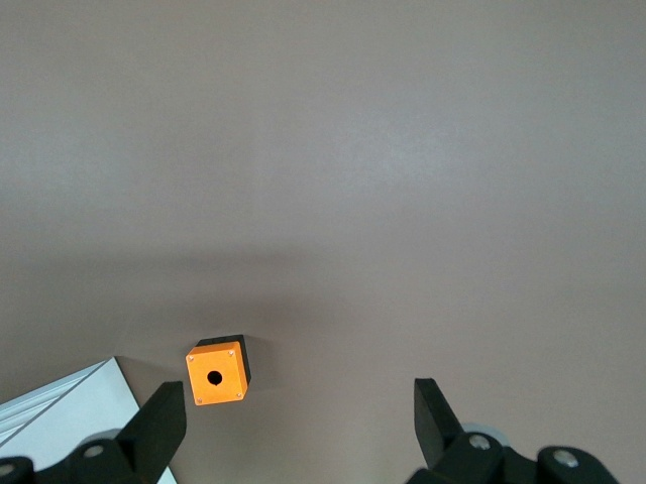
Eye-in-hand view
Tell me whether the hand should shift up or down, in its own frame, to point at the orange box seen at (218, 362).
It's down.
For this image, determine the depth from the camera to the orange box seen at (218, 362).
Estimated at 55.3 cm.
